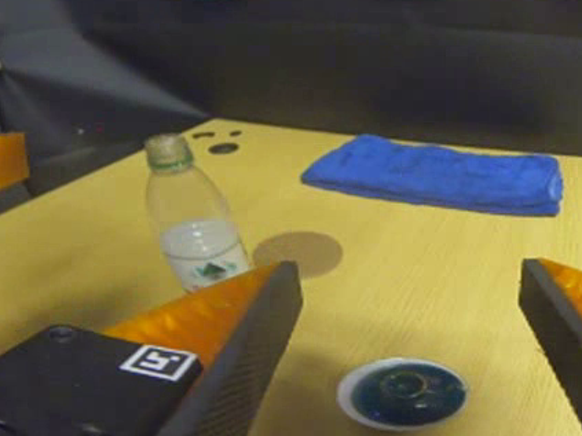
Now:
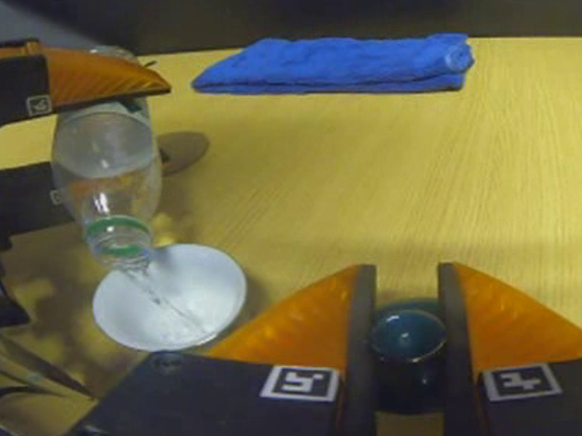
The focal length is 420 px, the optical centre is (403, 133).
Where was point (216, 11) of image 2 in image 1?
[321, 95]
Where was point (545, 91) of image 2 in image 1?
out of view
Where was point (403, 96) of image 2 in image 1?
[509, 219]
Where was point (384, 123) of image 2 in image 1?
[505, 249]
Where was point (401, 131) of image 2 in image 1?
[520, 259]
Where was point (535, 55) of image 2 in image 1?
out of view
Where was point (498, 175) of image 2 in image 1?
out of view
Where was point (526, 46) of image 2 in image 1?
out of view
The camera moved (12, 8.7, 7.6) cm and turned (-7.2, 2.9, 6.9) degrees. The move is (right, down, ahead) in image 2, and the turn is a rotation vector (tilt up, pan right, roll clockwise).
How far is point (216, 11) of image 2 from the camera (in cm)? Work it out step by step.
Same point in image 1: (321, 95)
Lens distortion: too large to triangulate
Depth by eye ≈ 61.6 cm
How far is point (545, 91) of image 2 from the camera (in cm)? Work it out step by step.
Same point in image 1: out of view, so can't triangulate
Depth by eye ≈ 40.1 cm
